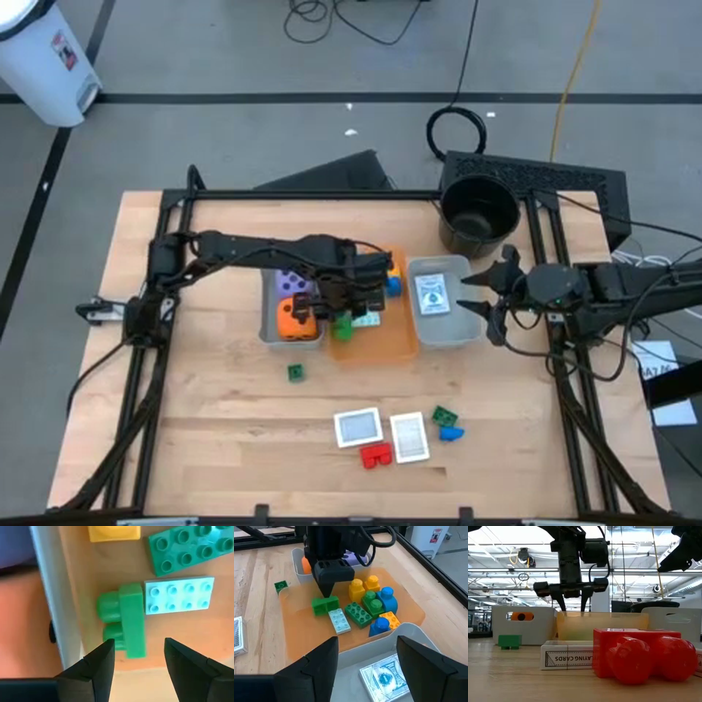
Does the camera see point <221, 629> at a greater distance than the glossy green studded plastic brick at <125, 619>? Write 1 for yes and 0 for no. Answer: 1
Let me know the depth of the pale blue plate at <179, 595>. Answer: ~14cm
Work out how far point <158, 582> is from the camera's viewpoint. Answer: ~14cm
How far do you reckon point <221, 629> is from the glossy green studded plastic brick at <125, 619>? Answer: ~12cm
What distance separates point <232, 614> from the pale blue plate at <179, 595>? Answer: ~8cm
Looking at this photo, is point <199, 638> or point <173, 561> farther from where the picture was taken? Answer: point <199, 638>
